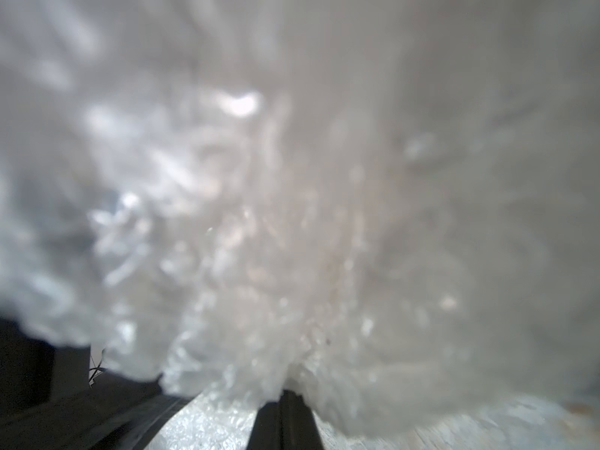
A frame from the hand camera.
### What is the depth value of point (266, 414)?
6.9 cm.

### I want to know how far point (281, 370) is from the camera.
8.9 cm.

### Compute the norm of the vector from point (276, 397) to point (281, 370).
1.1 cm.

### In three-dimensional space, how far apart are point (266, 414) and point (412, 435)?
8.2 cm.

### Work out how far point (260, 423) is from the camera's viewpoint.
6.6 cm.

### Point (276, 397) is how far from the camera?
7.8 cm.

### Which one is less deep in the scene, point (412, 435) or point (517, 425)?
Point (517, 425).

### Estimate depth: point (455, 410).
10.0 cm.

